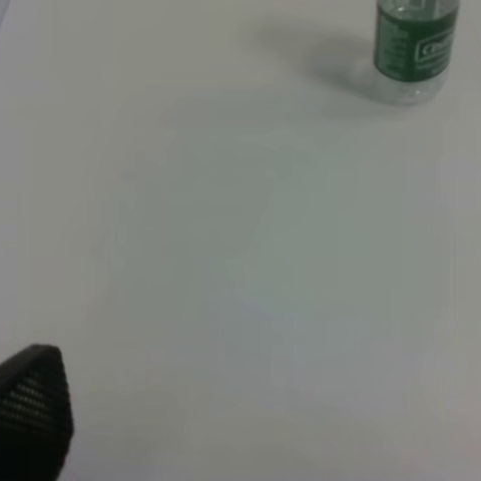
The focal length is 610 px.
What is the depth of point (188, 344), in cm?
34.8
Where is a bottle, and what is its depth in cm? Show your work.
Position in the image: (415, 29)
Edges: (376, 48), (450, 53)
Size in pixels = sqrt((450 - 376)**2 + (53 - 48)**2) = 74 px
Actual size ~ 5.1 cm
Depth = focal length * actual size / size in pixels = 610 * 5.1 / 74 = 42.0 cm
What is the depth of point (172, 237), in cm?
39.5
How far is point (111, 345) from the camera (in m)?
0.351
